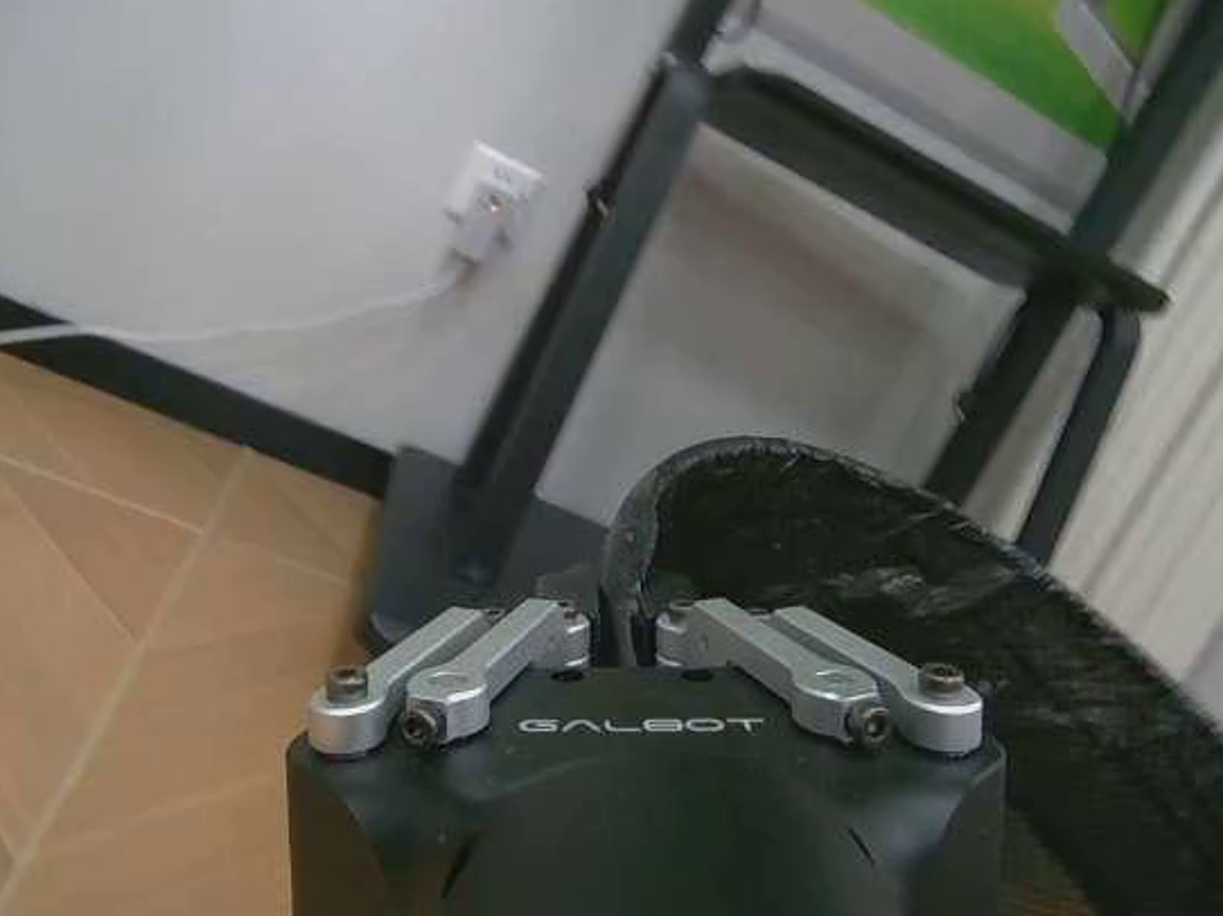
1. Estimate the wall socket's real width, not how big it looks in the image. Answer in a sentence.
I'd put it at 8.7 centimetres.
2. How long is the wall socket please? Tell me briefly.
12.5 centimetres.
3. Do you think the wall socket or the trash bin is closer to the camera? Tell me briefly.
The trash bin, by the look of it.
